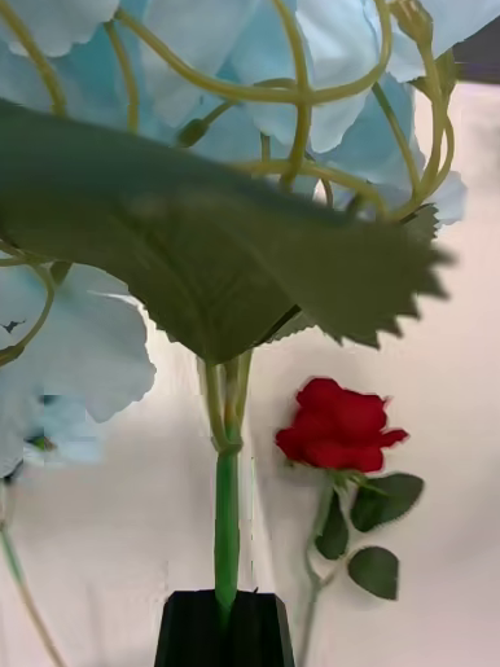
From the look of it, pixel column 438, row 328 is 46.8 centimeters from the camera.
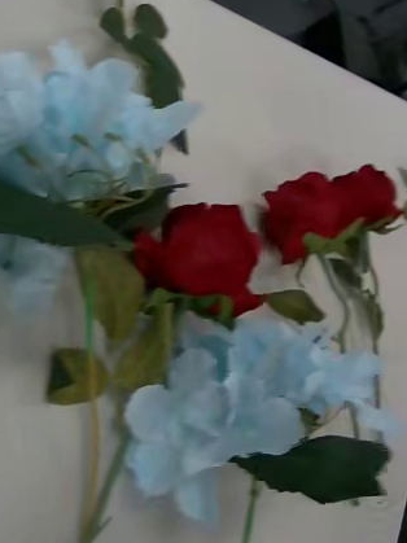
From the look of it, the blue flower located at column 64, row 115 is 23.2 centimeters from the camera.
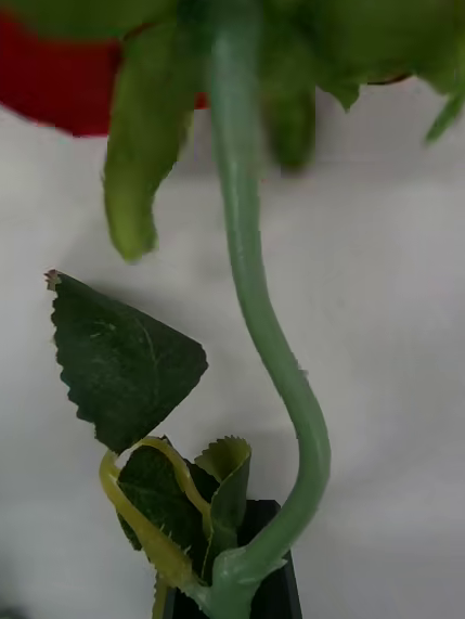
From the look of it, pixel column 453, row 255 is 9.3 centimeters from the camera.
